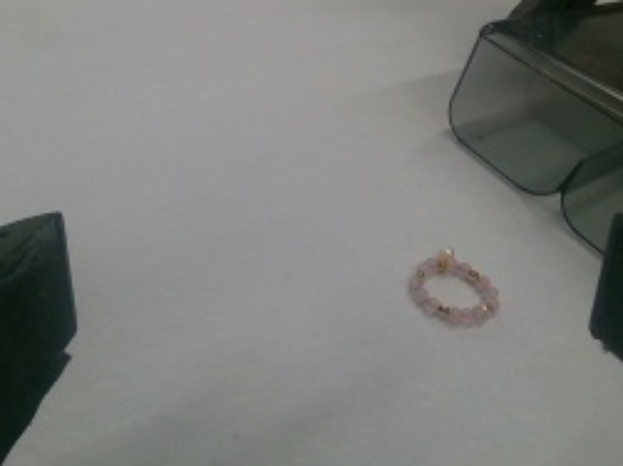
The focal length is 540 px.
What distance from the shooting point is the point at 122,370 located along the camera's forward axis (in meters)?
0.130

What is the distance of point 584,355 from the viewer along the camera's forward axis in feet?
0.566

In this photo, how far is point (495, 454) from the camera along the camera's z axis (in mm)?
141

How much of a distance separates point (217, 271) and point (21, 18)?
0.552 ft

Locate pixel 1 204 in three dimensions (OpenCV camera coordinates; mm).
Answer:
(-94, -9, 157)

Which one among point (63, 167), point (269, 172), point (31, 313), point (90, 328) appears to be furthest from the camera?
point (269, 172)

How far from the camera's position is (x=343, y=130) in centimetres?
23.0

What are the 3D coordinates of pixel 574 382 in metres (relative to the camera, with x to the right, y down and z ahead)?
(0.077, 0.044, 0.164)

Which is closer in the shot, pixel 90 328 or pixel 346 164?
pixel 90 328

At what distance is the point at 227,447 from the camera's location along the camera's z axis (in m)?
0.124

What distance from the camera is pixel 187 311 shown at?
0.148 meters

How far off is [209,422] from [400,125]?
0.535ft

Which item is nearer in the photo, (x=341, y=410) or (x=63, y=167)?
(x=341, y=410)

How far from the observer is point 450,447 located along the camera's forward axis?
5.47 inches

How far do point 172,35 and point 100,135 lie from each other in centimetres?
8.8

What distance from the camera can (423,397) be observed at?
14.7 centimetres

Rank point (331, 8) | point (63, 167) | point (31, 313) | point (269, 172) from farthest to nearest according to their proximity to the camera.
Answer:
1. point (331, 8)
2. point (269, 172)
3. point (63, 167)
4. point (31, 313)

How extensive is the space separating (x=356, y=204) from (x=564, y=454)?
0.327 ft

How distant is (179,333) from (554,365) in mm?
111

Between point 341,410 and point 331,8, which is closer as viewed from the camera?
point 341,410

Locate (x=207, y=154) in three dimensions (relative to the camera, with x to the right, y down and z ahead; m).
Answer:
(-0.039, -0.029, 0.197)

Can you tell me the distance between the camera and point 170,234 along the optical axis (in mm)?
166

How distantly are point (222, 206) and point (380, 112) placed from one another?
102 mm
